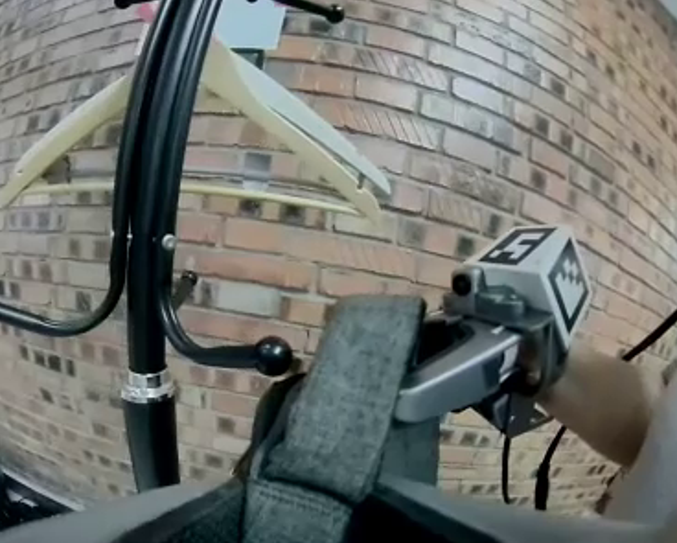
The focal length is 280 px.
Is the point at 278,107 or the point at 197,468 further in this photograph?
the point at 197,468

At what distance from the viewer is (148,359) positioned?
186 mm

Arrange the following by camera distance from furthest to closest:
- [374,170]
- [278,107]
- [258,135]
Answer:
[258,135] > [374,170] > [278,107]

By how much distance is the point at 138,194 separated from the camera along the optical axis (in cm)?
17.4

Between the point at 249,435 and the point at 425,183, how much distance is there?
0.650 m

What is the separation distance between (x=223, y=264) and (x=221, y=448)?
1.443ft

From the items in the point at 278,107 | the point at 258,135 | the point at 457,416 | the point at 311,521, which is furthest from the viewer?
the point at 457,416

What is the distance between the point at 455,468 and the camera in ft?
1.950

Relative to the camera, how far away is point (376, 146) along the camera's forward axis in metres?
0.513

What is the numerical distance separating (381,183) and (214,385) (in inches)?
19.76

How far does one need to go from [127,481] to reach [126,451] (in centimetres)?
13.2

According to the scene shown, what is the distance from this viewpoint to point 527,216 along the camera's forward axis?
0.550m

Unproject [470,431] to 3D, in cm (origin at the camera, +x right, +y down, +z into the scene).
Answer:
(34.0, 37.6, 58.6)

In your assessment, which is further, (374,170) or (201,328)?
(201,328)

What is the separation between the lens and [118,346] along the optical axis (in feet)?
1.626

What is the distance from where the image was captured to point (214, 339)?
51.2 centimetres

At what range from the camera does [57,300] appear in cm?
47.4

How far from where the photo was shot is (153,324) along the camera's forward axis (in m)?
0.185

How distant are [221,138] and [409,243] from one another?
1.293 feet

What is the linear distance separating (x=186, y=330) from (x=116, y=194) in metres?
0.406

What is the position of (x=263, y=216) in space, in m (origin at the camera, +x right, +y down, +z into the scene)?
(-0.132, -0.103, 0.503)

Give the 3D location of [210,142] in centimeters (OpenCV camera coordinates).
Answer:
(-22.6, -24.9, 48.5)
